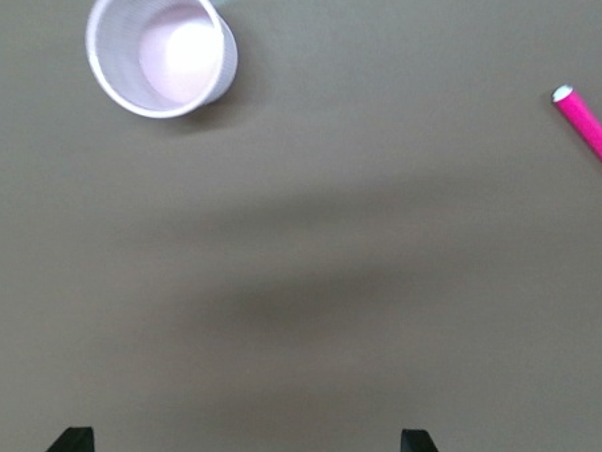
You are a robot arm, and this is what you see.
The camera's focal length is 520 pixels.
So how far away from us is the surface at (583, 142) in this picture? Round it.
about 45cm
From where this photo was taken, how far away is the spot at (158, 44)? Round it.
about 42cm
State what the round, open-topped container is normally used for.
It is normally used for holding small items, such as pens.
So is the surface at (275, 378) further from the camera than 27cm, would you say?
yes
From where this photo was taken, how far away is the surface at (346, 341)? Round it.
about 49cm
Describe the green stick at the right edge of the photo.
The stick is pink, not green.
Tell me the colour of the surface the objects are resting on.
The surface is a brownish grey.
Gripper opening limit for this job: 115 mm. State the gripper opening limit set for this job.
115 mm
